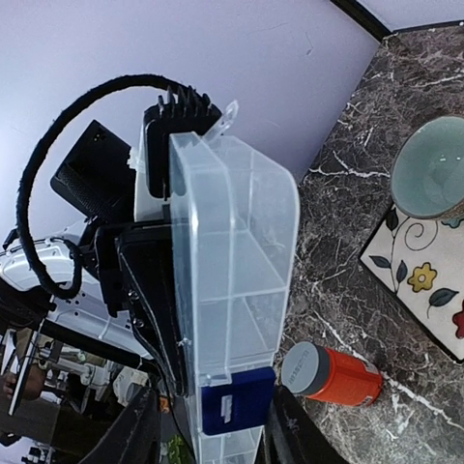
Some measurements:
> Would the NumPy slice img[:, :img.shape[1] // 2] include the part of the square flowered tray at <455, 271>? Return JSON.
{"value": "no"}
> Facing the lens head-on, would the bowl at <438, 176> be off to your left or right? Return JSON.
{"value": "left"}
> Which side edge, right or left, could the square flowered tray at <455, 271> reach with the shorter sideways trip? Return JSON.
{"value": "right"}
